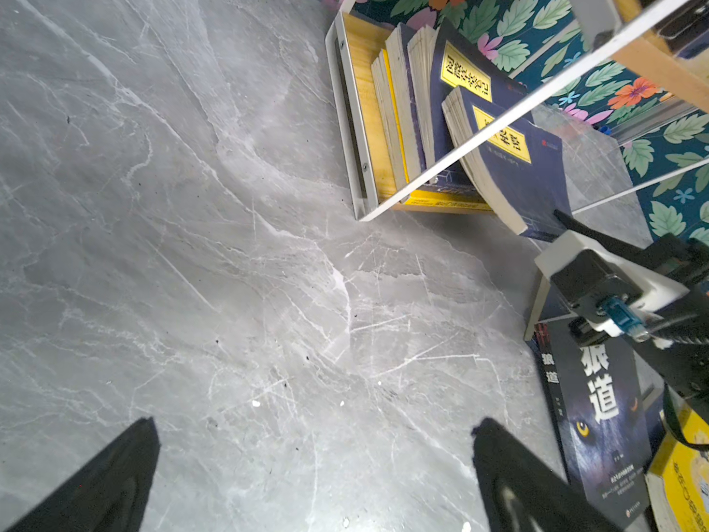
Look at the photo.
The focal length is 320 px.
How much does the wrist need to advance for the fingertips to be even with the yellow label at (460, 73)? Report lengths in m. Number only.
0.256
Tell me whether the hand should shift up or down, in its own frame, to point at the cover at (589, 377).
down
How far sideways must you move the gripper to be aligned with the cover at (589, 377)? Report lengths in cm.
31.3 to the right
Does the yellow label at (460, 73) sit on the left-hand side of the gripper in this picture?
No
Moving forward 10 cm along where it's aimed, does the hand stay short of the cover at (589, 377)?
Yes
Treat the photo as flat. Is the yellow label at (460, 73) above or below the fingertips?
Above
